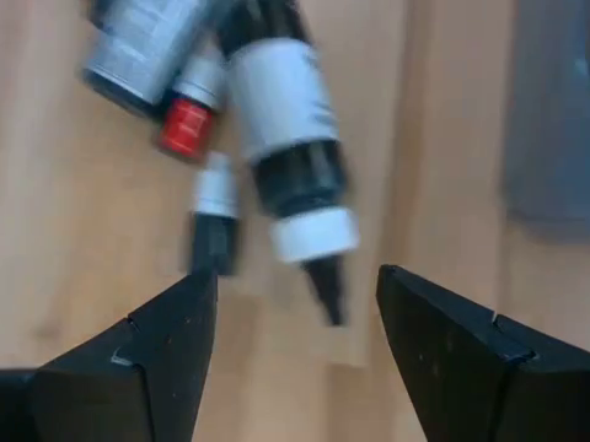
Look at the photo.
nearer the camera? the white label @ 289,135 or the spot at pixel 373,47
The white label @ 289,135.
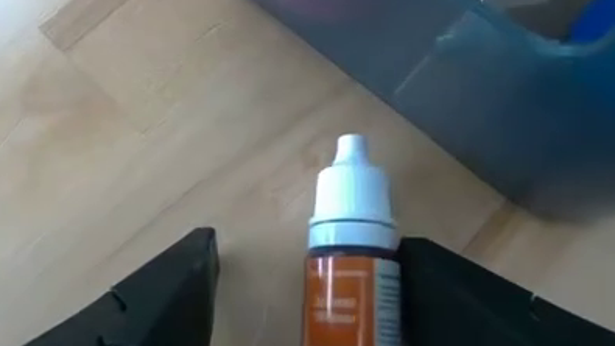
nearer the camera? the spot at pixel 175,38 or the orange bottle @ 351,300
The orange bottle @ 351,300.
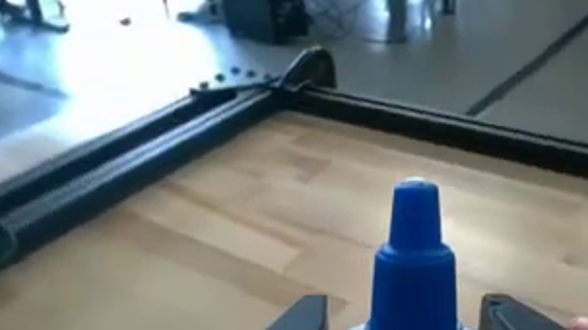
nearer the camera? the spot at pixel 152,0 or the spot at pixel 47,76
The spot at pixel 47,76.
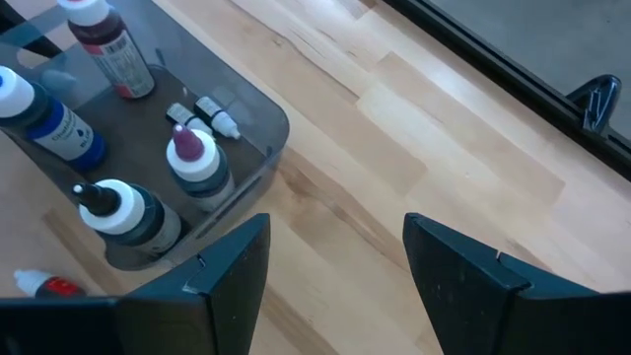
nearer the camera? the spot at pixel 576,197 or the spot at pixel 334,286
The spot at pixel 334,286.
